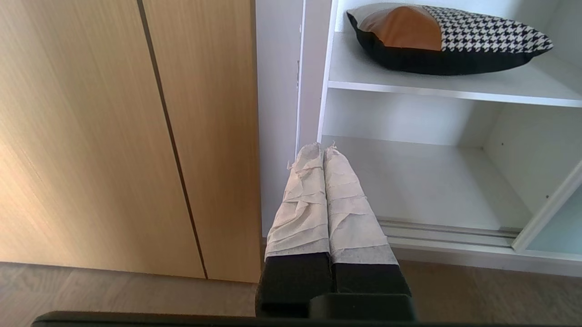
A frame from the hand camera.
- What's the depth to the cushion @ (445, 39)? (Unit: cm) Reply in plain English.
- The distance between the lens and the cushion @ (445, 39) is 73 centimeters.
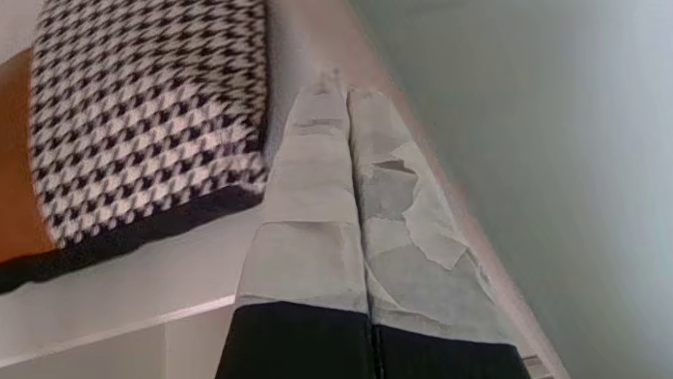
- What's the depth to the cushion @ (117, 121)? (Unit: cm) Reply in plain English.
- The distance between the lens and the cushion @ (117, 121) is 50 centimeters.
